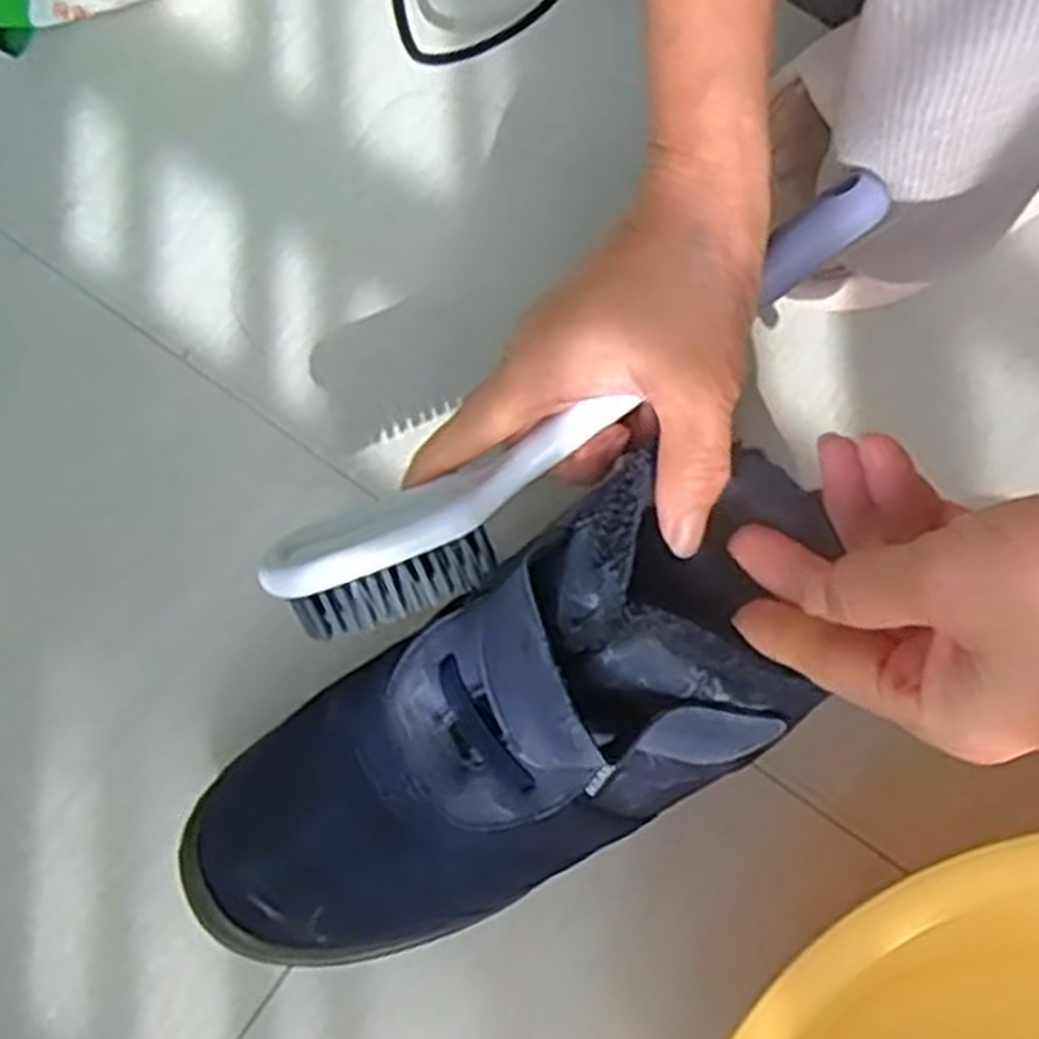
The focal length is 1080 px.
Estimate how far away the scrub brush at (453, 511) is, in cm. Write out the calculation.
Edge pixels: (278, 599), (889, 207)
Physical span across the line of sight ≈ 24.9 cm
Span in pixels = √((889 - 278)² + (599 - 207)²) = 726 px
Depth = focal length × physical span / span in pixels = 1080 × 24.9 / 726 = 37.0 cm
